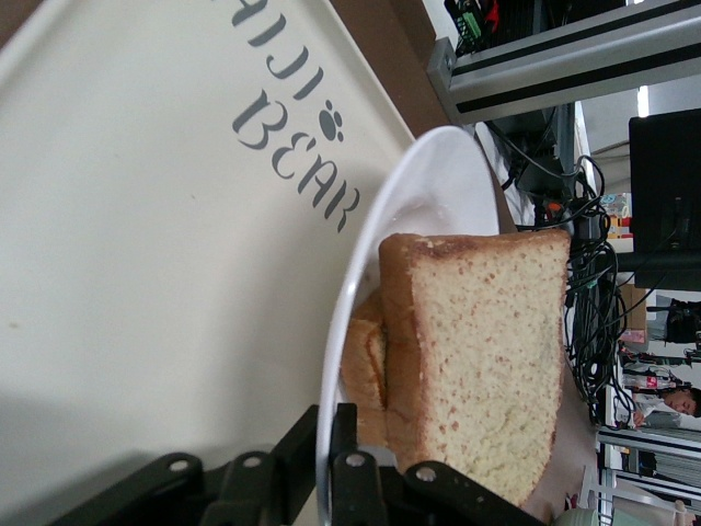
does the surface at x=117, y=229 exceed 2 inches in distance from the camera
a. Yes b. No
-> a
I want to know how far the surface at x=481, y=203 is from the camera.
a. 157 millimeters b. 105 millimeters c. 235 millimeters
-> c
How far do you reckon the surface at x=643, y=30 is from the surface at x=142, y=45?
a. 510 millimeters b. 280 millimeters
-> b
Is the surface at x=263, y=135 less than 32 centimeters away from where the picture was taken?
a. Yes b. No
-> a
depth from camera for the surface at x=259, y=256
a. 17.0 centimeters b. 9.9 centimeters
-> a
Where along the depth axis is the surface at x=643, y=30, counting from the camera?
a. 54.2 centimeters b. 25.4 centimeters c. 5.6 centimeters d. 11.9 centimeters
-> b
